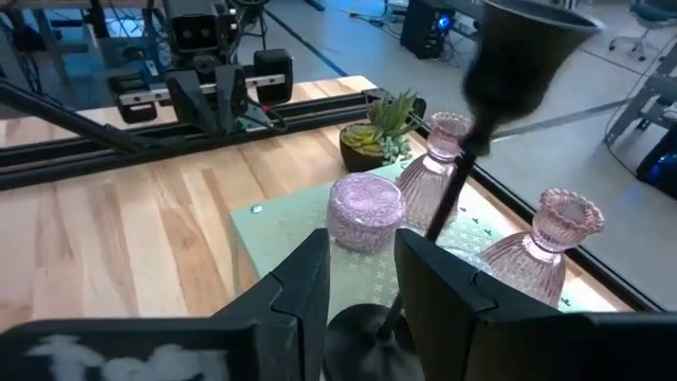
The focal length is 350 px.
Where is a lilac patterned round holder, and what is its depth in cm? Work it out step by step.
Position in the image: (365, 210)
Endpoints: (328, 205), (402, 220)
Size in pixels = √((402 − 328)² + (220 − 205)²) = 76 px
Real size ≈ 5.8 cm
Distance = focal length × real size ÷ size in pixels = 350 × 5.8 ÷ 76 = 26.7 cm
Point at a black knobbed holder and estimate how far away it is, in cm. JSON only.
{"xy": [532, 32], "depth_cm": 10.1}
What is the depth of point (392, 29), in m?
4.019
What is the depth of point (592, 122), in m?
2.921
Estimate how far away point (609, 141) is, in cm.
267.5
